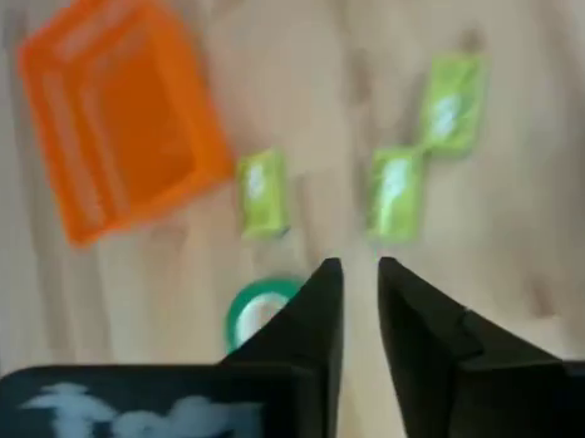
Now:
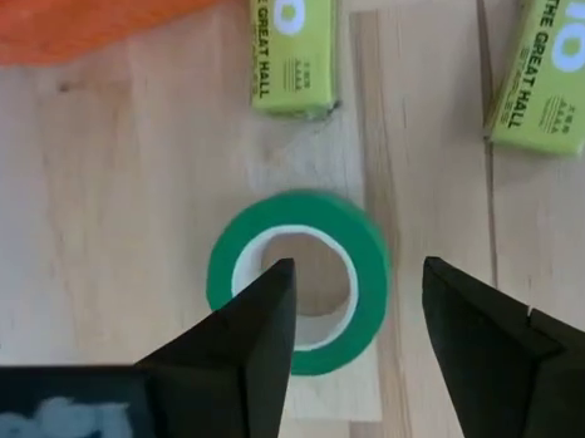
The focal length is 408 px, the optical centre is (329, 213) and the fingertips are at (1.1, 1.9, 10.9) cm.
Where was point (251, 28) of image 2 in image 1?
[242, 193]
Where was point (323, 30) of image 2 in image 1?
[273, 192]
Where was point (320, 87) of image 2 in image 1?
[274, 221]
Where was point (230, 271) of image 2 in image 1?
[235, 322]
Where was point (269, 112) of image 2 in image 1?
[254, 236]
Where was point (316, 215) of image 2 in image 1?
[280, 286]
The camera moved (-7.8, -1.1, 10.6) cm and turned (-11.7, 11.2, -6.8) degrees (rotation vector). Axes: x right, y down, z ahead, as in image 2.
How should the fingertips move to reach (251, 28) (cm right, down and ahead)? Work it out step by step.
Match in image 1: (242, 193)
Lens distortion: small
With the camera's turn undone = (242, 193) rotated by (11.7, -11.2, 6.8) degrees = (158, 87)
Parallax in x = 158 - 251 = -93 px
Pixels from centre = 158 - 329 = -171 px
Depth = (focal length × move right - pixels from centre × move ahead) / parallax = (408 × (-7.8) - (-171) × 10.6) / (-93) = (-3182.4 - (-1812.6)) / (-93) = -1369.8 / (-93) = 14.7 cm
Right of the camera = (x - centre x) × depth / focal length = (251 - 329) × 14.7 / 408 = -2.8 cm
Down from the camera = (y - centre y) × depth / focal length = (28 - 213) × 14.7 / 408 = -6.7 cm
From the fingertips = (right, down, depth) - fingertips = (-2.8, -6.7, 14.7) - (1.1, 1.9, 10.9) = (-3.9, -8.6, 3.8) cm
Between the fingers? no
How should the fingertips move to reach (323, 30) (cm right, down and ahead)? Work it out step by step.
Match in image 1: (273, 192)
Lens distortion: small
With the camera's turn undone = (273, 192) rotated by (11.7, -11.2, 6.8) degrees = (193, 91)
Parallax in x = 193 - 323 = -130 px
Pixels from centre = 193 - 329 = -136 px
Depth = (focal length × move right - pixels from centre × move ahead) / parallax = (408 × (-7.8) - (-136) × 10.6) / (-130) = (-3182.4 - (-1441.6)) / (-130) = -1740.8 / (-130) = 13.4 cm
Right of the camera = (x - centre x) × depth / focal length = (323 - 329) × 13.4 / 408 = -0.2 cm
Down from the camera = (y - centre y) × depth / focal length = (30 - 213) × 13.4 / 408 = -6.0 cm
From the fingertips = (right, down, depth) - fingertips = (-0.2, -6.0, 13.4) - (1.1, 1.9, 10.9) = (-1.3, -7.9, 2.5) cm
Between the fingers? no
